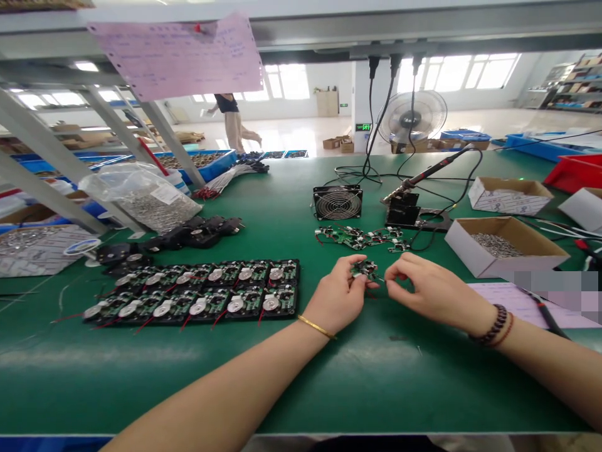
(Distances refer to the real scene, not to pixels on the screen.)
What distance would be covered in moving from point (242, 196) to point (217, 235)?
368mm

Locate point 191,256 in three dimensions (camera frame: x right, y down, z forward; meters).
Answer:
(-0.243, 0.091, 0.507)

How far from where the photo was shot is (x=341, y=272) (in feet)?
0.904

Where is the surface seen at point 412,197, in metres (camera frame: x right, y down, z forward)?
(0.287, -0.097, 0.478)

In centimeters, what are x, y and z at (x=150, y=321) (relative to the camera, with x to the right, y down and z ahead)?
(-22.1, 19.1, 34.9)

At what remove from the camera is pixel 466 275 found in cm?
33.8

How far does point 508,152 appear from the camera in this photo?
2.902ft

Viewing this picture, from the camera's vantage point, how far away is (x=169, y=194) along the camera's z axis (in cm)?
57.6

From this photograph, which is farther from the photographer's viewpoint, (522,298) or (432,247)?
(432,247)

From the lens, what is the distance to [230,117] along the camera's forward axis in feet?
10.511

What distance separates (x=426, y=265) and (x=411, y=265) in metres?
0.019

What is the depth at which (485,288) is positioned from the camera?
1.006 ft

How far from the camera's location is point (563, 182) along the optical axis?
0.509 metres

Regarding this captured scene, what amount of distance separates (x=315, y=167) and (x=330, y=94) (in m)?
5.405

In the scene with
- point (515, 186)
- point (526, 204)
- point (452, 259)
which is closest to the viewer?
point (452, 259)

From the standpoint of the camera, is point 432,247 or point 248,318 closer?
point 248,318

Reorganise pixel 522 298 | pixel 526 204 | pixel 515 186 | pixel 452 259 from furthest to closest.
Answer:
pixel 515 186, pixel 526 204, pixel 452 259, pixel 522 298

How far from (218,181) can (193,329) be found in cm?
65.4

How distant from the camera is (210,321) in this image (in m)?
0.341

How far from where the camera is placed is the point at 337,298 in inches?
9.84

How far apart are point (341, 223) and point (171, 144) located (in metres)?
0.628

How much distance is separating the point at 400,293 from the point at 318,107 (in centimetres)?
910.6
